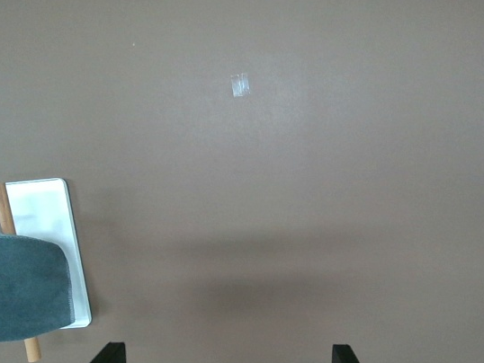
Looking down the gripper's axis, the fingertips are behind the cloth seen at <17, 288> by 27 cm.
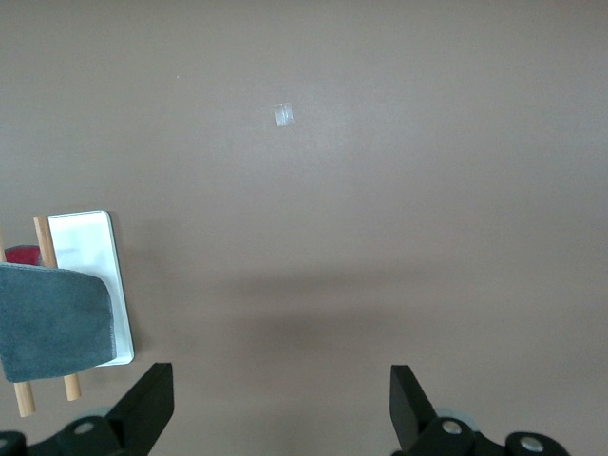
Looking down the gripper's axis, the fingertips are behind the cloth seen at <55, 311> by 29 cm.
